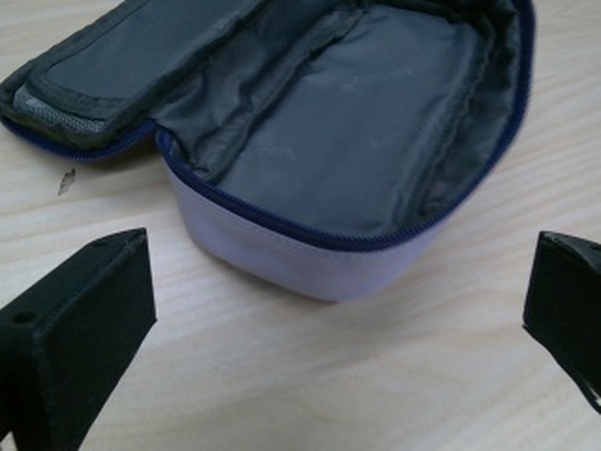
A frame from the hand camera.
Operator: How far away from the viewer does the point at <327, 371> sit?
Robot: 16.2 cm
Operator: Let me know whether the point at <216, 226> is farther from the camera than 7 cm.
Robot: Yes
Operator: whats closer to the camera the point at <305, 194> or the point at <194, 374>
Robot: The point at <194, 374>
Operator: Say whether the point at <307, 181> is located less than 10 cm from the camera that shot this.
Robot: No
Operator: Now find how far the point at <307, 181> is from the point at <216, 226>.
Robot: 6.4 cm
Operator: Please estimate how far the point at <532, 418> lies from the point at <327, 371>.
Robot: 8.3 cm
